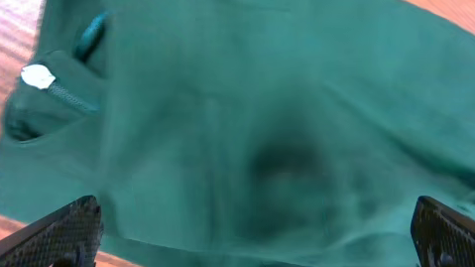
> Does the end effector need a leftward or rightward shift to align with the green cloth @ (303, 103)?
Right, that's it.
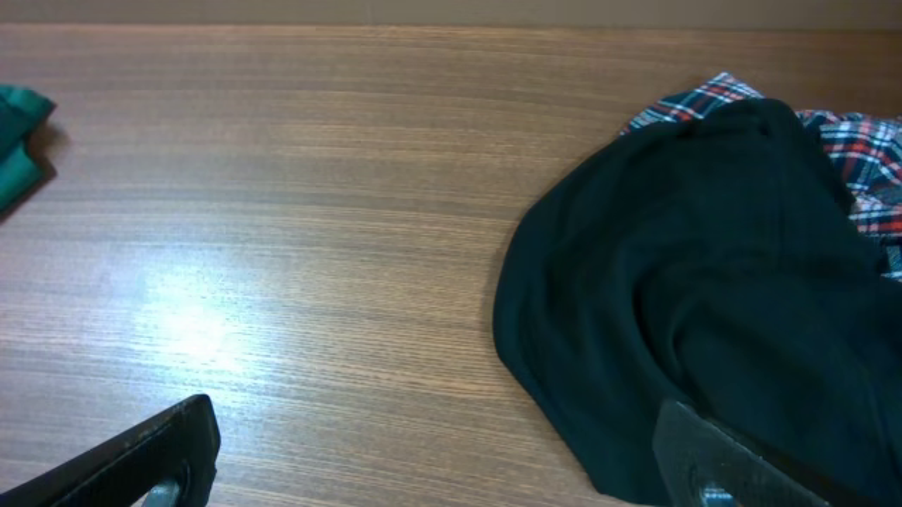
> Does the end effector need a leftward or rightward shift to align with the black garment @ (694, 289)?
Right, that's it.
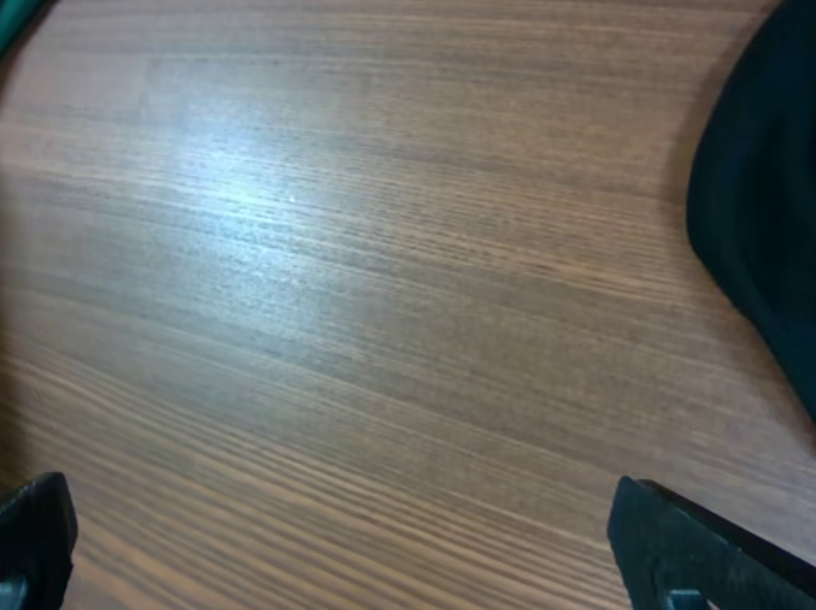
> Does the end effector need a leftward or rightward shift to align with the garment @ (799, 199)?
Right, that's it.
